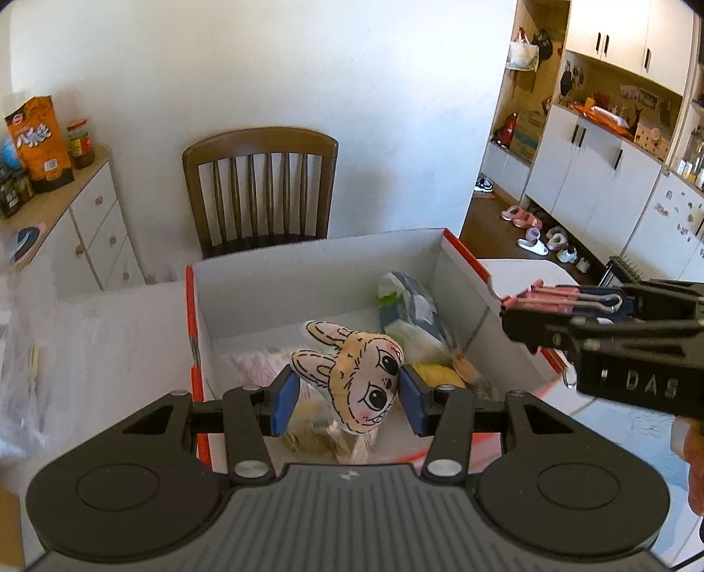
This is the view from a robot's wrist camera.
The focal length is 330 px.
Q1. What is the direct line distance between the spot at (x=414, y=113) and the spot at (x=428, y=167) in centimeters? No need to be exact. Just the number.
A1. 22

Q2. Work out how far the spot at (x=126, y=222) is from the camera's viewpoint. Use centimeters. No need to be exact. Just the number.
A2. 90

Q3. Can you tell how far the spot at (x=428, y=167) is from the camera in centimeters? No need to be exact. Just the number.
A3. 109

